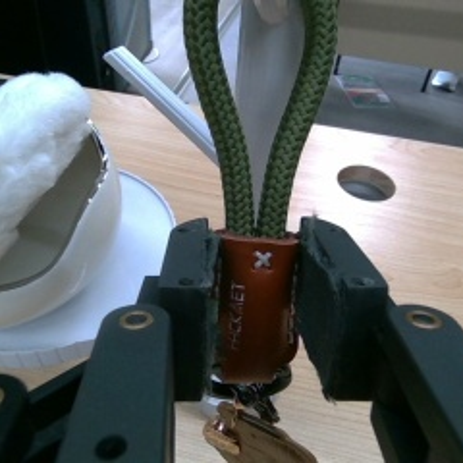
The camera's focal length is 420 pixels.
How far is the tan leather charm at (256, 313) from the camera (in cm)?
9.4
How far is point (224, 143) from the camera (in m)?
0.086
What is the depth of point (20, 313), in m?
0.195
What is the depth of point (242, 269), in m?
0.088
